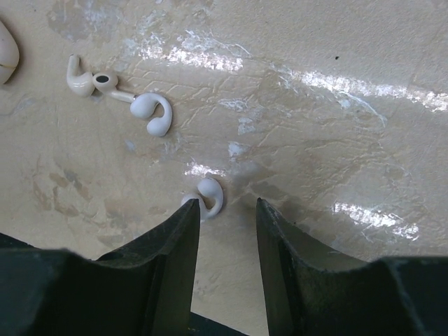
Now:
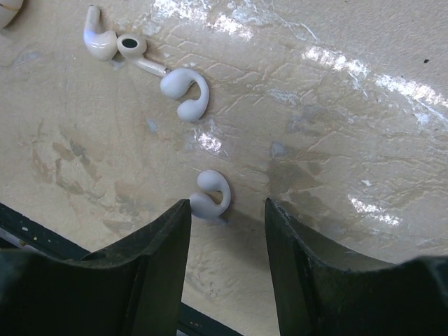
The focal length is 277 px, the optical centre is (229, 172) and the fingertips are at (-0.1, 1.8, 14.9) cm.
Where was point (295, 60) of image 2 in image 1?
[235, 73]
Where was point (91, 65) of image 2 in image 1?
[76, 102]
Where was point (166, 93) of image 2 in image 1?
[136, 115]
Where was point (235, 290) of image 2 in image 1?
[219, 284]
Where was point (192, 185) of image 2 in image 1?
[169, 192]
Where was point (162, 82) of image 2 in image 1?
[131, 106]
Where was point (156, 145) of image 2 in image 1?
[135, 162]
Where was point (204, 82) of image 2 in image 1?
[166, 101]
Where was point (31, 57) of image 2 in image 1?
[27, 104]
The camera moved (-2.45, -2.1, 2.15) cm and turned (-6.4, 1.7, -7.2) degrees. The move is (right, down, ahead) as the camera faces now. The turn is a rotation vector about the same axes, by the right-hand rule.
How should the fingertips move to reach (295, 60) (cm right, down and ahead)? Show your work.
In image 1: (235, 73)
Lens distortion: small
With the camera's turn undone = (235, 73) rotated by (6.4, -1.7, 7.2) degrees = (242, 38)
Parallax in x = 242 - 295 = -53 px
Pixels from centre = 242 - 229 = 13 px
Depth = (focal length · move right - pixels from centre · move ahead) / parallax = (277 · (-2.45) - 13 · 2.15) / (-53) = (-678.65 - 27.95) / (-53) = -706.6 / (-53) = 13.3 cm
Right of the camera = (x - centre x) · depth / focal length = (295 - 229) · 13.3 / 277 = 3.2 cm
Down from the camera = (y - centre y) · depth / focal length = (60 - 172) · 13.3 / 277 = -5.4 cm
Offset = (right, down, depth) - fingertips = (3.2, -5.4, 13.3) - (-0.1, 1.8, 14.9) = (3.3, -7.2, -1.6) cm
Would the fingertips close on that exact spot? no
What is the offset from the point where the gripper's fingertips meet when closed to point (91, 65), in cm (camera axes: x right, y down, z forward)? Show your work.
In image 1: (76, 102)
Lens distortion: small
With the camera's turn undone = (76, 102) rotated by (6.4, -1.7, 7.2) degrees = (71, 46)
Parallax in x = 71 - 91 = -20 px
Pixels from centre = 71 - 229 = -158 px
Depth = (focal length · move right - pixels from centre · move ahead) / parallax = (277 · (-2.45) - (-158) · 2.15) / (-20) = (-678.65 - (-339.7)) / (-20) = -338.95 / (-20) = 16.9 cm
Right of the camera ≈ -8.6 cm
Down from the camera ≈ -6.6 cm
Offset = (right, down, depth) - fingertips = (-8.6, -6.6, 16.9) - (-0.1, 1.8, 14.9) = (-8.5, -8.4, 2.0) cm
Would the fingertips close on that exact spot? no
